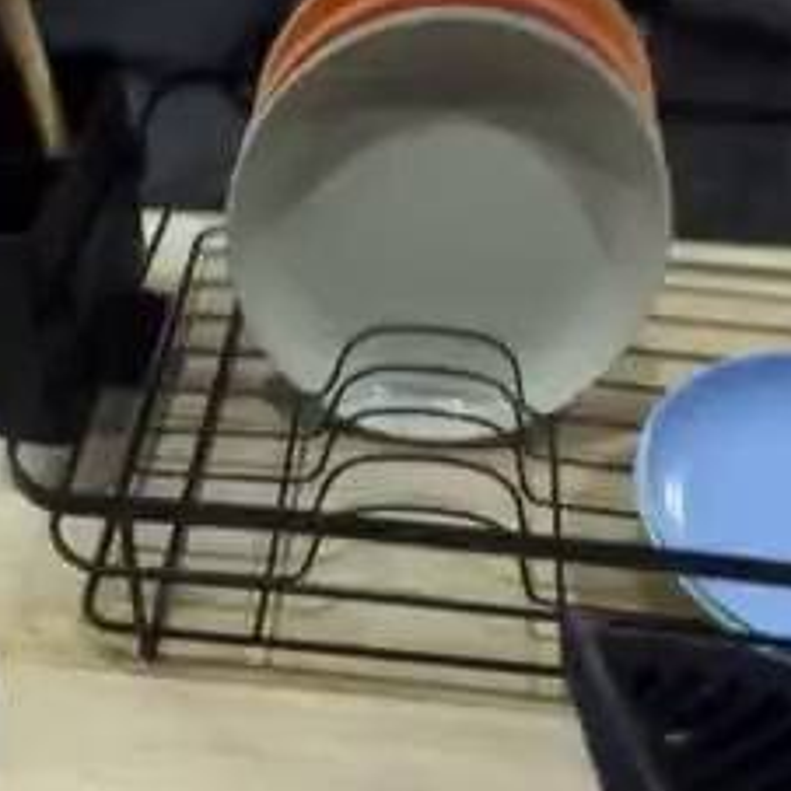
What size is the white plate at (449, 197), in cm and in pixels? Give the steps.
Real size ~ 17.4 cm
Edge pixels: (232, 225), (670, 225)
Apparent size = 670 - 232 = 438 px
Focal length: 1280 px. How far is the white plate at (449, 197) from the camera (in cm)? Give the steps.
Depth = focal length * real size / apparent size = 1280 * 17.4 / 438 = 50.8 cm
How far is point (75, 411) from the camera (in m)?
0.51
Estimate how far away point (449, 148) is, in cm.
51.3
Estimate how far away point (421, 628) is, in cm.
48.6
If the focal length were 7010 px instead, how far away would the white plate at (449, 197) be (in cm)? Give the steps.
Depth = focal length * real size / apparent size = 7010 * 17.4 / 438 = 278.5 cm
